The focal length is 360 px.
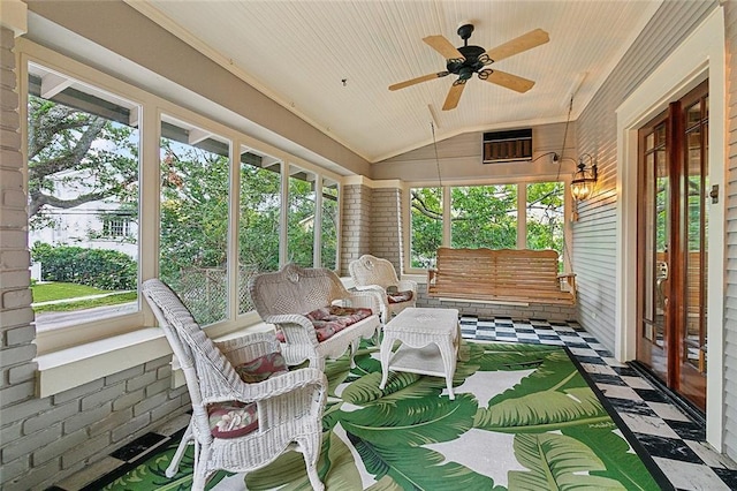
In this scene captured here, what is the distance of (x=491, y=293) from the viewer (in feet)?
15.4

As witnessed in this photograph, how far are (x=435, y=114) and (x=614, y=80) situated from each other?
213 cm

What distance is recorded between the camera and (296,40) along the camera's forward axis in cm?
288

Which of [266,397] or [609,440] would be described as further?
[609,440]

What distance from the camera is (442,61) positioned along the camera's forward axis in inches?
140

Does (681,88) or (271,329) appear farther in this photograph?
(271,329)

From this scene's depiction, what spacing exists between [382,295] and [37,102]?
131 inches

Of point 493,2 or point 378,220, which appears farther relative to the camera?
point 378,220

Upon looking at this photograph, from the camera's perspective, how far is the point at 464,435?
7.18 feet

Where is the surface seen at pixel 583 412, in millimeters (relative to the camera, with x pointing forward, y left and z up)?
(2479, -1495, -1159)

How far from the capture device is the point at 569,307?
5.41m

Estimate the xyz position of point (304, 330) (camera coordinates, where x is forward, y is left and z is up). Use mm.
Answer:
(2570, 462, -611)

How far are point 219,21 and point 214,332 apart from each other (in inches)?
95.1

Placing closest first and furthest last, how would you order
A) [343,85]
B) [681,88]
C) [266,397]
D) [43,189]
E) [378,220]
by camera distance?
1. [266,397]
2. [43,189]
3. [681,88]
4. [343,85]
5. [378,220]

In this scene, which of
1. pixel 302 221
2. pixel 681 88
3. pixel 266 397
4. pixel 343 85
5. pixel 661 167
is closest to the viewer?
pixel 266 397

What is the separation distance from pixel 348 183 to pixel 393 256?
4.81ft

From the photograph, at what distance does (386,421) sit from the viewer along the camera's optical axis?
2.36 m

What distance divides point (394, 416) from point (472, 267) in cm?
313

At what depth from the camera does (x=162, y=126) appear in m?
2.68

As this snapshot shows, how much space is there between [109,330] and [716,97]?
386 centimetres

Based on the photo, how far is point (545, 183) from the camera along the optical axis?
5660mm

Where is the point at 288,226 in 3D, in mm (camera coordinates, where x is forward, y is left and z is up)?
(4273, 961, 228)

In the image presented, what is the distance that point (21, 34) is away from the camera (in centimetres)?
164
